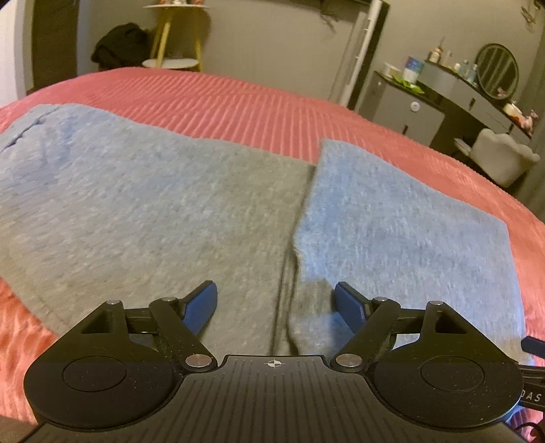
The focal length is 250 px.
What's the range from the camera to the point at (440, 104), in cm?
Approximately 116.0 cm.
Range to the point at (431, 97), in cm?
Approximately 120.1 cm.
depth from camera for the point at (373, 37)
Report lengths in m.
Approximately 1.069 m.
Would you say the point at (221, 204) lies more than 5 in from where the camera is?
Yes.
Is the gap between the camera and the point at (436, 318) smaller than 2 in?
No.
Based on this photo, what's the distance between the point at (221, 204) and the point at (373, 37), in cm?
Approximately 150.6 cm.
